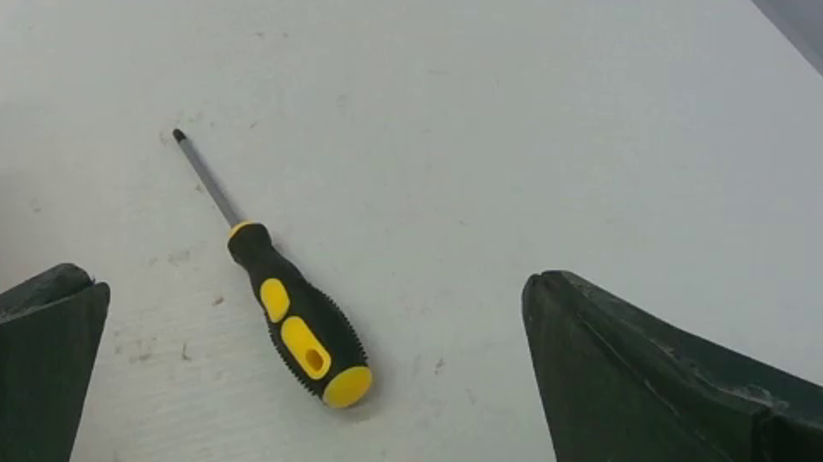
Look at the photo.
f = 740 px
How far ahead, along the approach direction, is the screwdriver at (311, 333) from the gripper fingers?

56 mm

